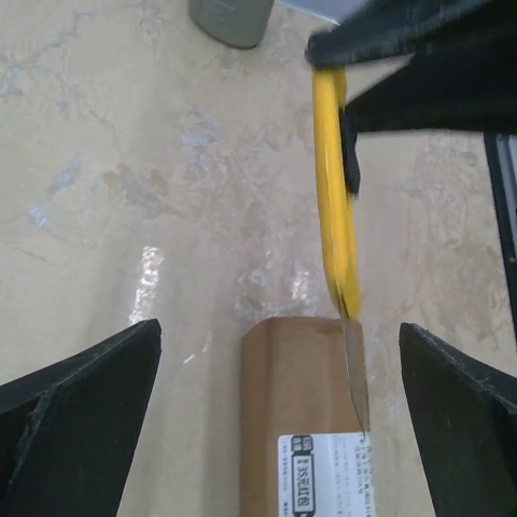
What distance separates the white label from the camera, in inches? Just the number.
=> 9.7
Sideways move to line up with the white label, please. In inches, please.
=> 0.8 right
